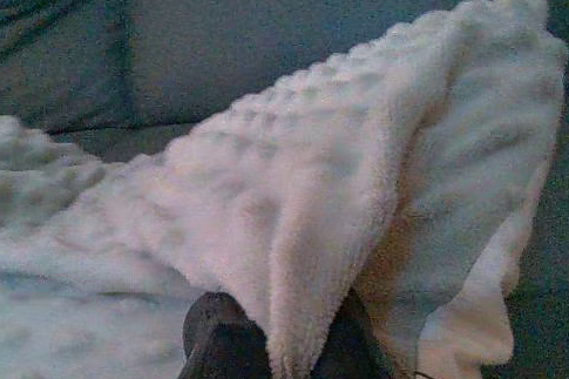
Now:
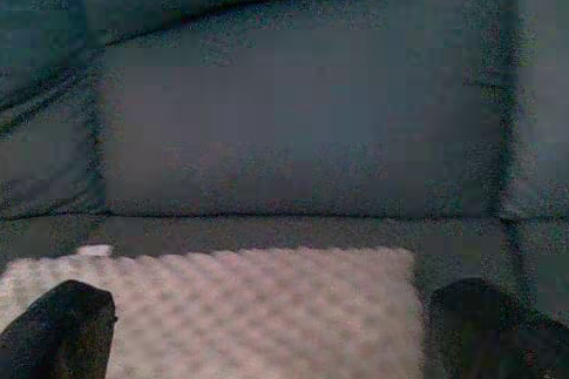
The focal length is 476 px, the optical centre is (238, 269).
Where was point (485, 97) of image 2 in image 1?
out of view
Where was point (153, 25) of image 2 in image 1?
out of view
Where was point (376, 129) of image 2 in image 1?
out of view
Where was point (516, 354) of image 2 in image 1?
on the gripper
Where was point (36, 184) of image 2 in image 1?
[63, 96]
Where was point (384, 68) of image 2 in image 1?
out of view
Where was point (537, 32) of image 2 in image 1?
out of view
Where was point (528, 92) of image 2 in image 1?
out of view
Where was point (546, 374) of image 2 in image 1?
on the gripper
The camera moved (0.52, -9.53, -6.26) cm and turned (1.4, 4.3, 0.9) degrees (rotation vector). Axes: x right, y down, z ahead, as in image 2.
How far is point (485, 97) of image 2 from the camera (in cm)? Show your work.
Match in image 1: out of view, so can't triangulate
Depth by eye ~ 48.2 cm
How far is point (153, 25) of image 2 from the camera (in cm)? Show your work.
Match in image 1: out of view, so can't triangulate
Depth by eye ~ 60.3 cm
